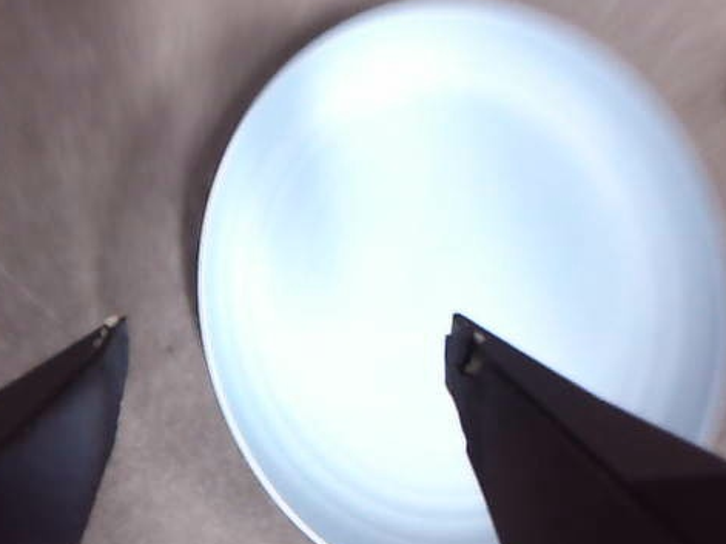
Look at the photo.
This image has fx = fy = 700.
By how much, and which way, is the plate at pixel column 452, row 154 off to the side of the gripper? I need it in inches. Return JSON. Count right as positive.
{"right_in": 2.6}
From the fingertips, how far forward (along the gripper axis) is the plate? I need it in inches. Return JSON.
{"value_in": 6.0}
